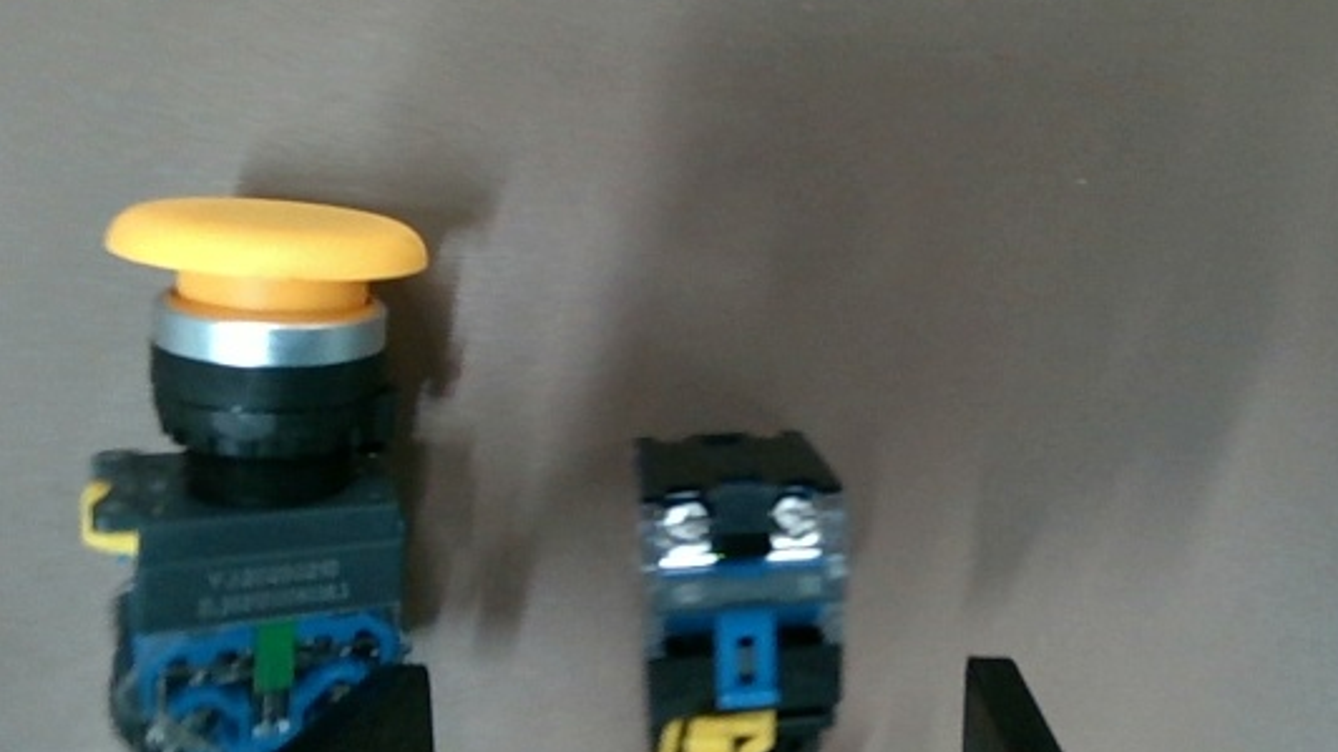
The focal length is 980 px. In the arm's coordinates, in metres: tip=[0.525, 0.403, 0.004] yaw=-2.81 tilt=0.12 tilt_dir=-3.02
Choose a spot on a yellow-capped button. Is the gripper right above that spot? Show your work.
Yellow-capped button: pixel (740, 700)
Where the gripper would land: (704, 682)
Error right in the picture ≈ 0.003 m
Error up in the picture ≈ 0.013 m
Picture right, in the arm's axes = (cos(yaw), sin(yaw)) = (cos(-2.81), sin(-2.81)) = (-0.946, -0.326)
Picture up, in the arm's axes = (-sin(yaw), cos(yaw)) = (0.326, -0.946)
Move = error right × picture right + error up × picture up = 0.003 × (-0.946, -0.326) + 0.013 × (0.326, -0.946) = (0.001, -0.013) m
Target = tip + move = (0.525, 0.403) + (0.001, -0.013) = (0.526, 0.390) m
Length of the move = √(0.001² + (-0.013)²) = 0.013 m
Lined up (within 0.02 m)? 0.013 < 0.02, so yes
